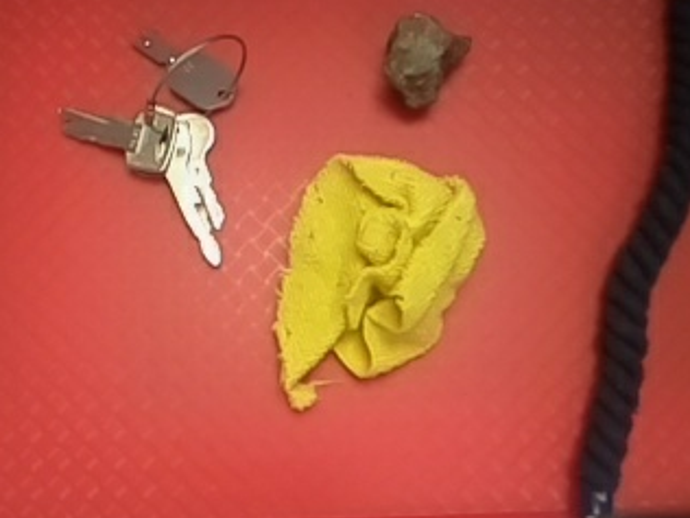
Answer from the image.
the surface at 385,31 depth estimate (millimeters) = 326
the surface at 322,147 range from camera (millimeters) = 311
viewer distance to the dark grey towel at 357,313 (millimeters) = no dark grey towel visible
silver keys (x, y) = 173,132
